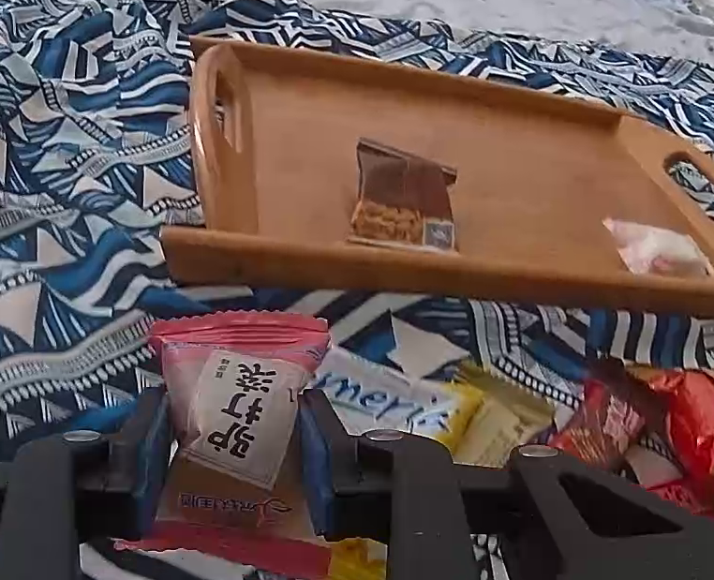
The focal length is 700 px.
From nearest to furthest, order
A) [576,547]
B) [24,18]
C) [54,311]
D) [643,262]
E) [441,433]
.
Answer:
[576,547] → [441,433] → [54,311] → [643,262] → [24,18]

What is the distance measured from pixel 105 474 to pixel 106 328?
0.494ft

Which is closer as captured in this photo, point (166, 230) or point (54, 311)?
point (54, 311)

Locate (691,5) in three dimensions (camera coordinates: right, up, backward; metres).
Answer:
(0.739, 0.577, -1.282)

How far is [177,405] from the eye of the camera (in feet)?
0.468

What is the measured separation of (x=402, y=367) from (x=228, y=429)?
0.134 meters

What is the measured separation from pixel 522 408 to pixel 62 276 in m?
0.181

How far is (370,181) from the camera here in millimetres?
335

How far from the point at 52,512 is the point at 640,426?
231 mm

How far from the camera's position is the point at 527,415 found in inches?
9.56

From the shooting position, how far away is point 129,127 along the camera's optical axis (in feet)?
1.205

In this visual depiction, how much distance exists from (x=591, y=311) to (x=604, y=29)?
770 mm

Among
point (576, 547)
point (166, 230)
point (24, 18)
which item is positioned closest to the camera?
point (576, 547)

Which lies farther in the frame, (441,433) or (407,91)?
(407,91)

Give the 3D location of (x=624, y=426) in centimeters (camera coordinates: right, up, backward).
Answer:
(10.1, -5.2, -24.6)

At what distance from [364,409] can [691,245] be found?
24.2 centimetres

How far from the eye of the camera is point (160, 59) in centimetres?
41.4

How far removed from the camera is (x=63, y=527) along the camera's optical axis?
0.073 meters

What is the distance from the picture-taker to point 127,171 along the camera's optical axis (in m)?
0.325

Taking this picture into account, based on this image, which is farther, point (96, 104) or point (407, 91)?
point (407, 91)

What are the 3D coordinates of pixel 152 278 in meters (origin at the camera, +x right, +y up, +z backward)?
(-0.081, 0.004, -0.271)

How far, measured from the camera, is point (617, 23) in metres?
0.974

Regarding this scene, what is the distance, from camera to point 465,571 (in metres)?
0.071
